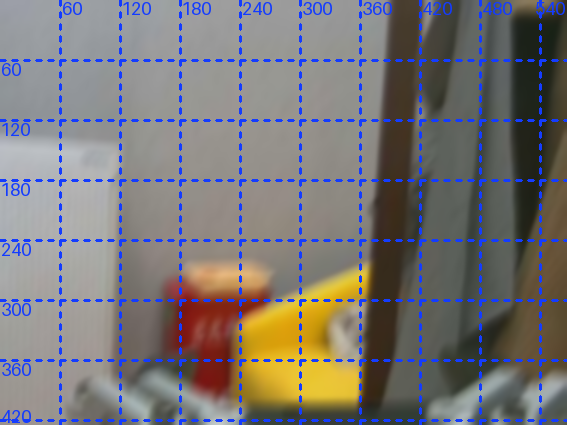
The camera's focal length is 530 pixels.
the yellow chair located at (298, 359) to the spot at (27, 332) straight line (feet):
2.8
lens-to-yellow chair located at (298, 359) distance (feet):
5.9
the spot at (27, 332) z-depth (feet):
5.0
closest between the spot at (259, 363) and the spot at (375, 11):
spot at (259, 363)
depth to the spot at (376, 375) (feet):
2.4
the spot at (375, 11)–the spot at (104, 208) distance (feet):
4.4
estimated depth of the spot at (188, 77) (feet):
6.2
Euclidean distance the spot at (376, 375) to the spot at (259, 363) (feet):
3.6
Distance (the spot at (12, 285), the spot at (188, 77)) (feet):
2.9
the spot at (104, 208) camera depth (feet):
5.2
